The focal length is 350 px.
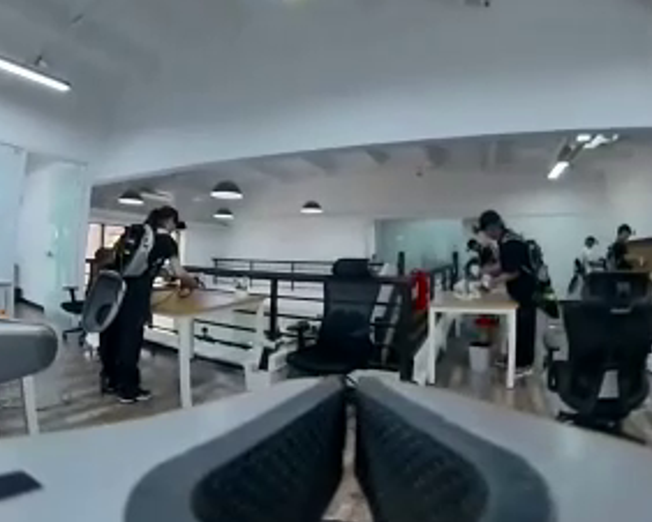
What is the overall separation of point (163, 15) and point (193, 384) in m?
3.81

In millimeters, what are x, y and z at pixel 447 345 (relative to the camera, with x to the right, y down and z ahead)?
(1587, 1150, 4459)

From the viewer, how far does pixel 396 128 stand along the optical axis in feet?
9.38

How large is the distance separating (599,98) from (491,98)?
3.060 ft

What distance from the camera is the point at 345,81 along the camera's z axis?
3058mm

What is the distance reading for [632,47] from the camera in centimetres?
197.8

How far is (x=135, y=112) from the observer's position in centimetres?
424.0

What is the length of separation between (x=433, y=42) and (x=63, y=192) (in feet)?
17.11

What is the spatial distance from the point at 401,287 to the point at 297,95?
7.045ft

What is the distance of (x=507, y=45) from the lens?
96.12 inches

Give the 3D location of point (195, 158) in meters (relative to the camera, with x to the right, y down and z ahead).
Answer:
(-1.519, -1.147, 3.782)

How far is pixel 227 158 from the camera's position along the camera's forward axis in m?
3.59

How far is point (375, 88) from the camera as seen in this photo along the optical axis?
2940mm

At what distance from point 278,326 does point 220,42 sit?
3.36 meters

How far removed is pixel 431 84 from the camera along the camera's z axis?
8.955 ft

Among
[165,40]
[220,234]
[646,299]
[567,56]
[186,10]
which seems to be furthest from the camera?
[220,234]

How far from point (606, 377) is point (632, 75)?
97.65 inches

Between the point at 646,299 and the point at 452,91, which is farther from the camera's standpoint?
the point at 452,91

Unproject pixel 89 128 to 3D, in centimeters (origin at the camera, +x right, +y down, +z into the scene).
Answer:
(-346.7, -179.6, 431.6)

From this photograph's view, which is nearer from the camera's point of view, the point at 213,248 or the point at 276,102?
the point at 276,102

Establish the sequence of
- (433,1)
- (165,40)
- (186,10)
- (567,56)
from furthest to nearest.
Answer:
(165,40) → (186,10) → (433,1) → (567,56)

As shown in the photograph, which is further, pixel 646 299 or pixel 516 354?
pixel 516 354

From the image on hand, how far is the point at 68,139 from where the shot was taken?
413.1 centimetres
